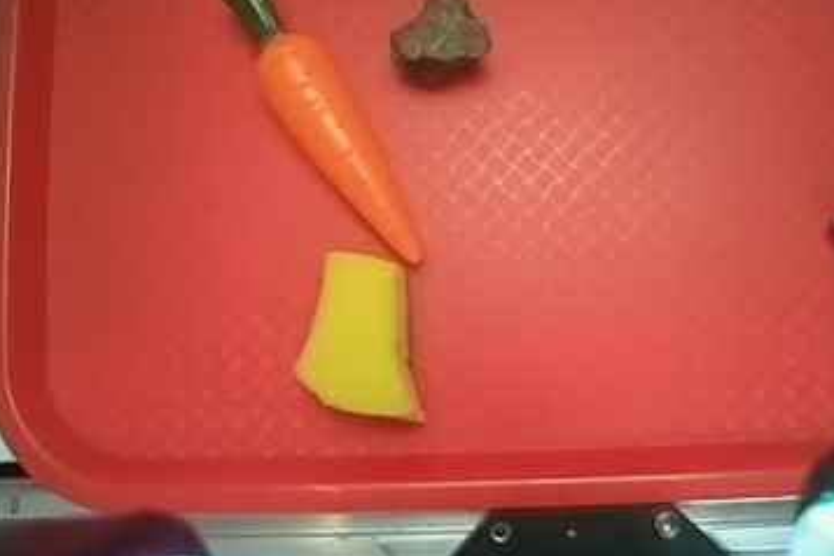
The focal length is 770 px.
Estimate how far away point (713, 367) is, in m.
0.293
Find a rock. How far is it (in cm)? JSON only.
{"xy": [442, 29], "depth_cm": 27.2}
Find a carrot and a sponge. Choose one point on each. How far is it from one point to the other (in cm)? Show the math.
Carrot: pixel (328, 124), depth ≈ 27.8 cm
Sponge: pixel (363, 335), depth ≈ 26.2 cm
Difference in the image plane ≈ 7.7 cm
Depth difference = 27.8 − 26.2 = 1.6 cm
Straight-line distance = √(difference in the image plane² + depth difference²) = √(7.7² + 1.6²) = 7.9 cm
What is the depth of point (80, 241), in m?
0.291
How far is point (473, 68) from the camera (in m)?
0.300
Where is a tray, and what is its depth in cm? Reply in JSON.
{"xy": [748, 421], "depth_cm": 29.2}
